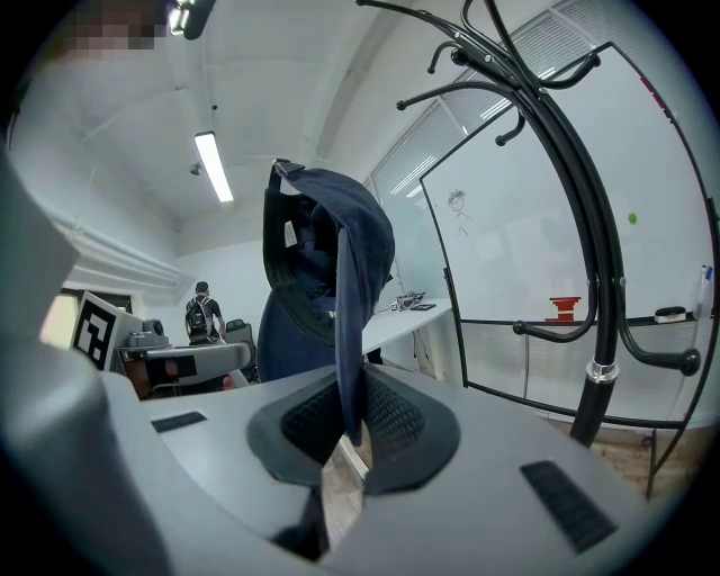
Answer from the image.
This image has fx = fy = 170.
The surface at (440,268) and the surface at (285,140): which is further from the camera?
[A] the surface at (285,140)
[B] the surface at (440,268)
[A] the surface at (285,140)
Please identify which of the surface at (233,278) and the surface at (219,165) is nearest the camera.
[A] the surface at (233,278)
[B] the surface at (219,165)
[B] the surface at (219,165)
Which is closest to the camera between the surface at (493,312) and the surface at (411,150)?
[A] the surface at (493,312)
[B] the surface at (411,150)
[A] the surface at (493,312)
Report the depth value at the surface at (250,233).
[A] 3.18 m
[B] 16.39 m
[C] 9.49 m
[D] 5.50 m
[A] 3.18 m
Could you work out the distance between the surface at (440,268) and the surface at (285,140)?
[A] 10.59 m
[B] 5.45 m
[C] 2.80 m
[C] 2.80 m
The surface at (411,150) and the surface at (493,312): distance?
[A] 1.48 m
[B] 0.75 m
[A] 1.48 m
